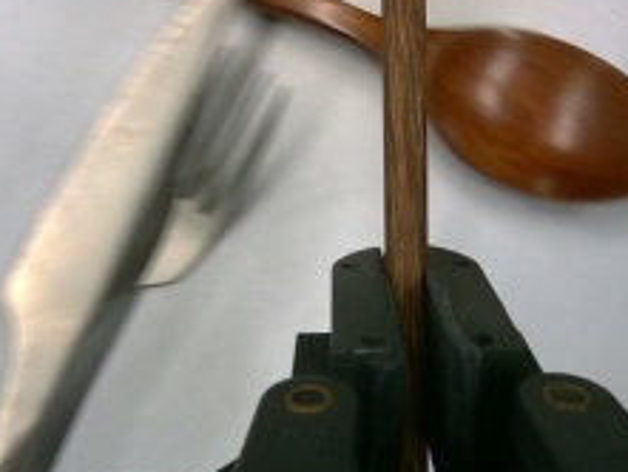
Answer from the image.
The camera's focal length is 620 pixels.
Question: Tell me if pixel column 367, row 288 is nearer to the camera than 20cm.
Answer: yep

Question: Tell me whether pixel column 18, row 339 is closer to the camera than pixel column 342, row 61.
Answer: yep

Question: Find the distance between pixel column 265, row 220 and the camera.
Answer: Somewhere near 16.2cm.

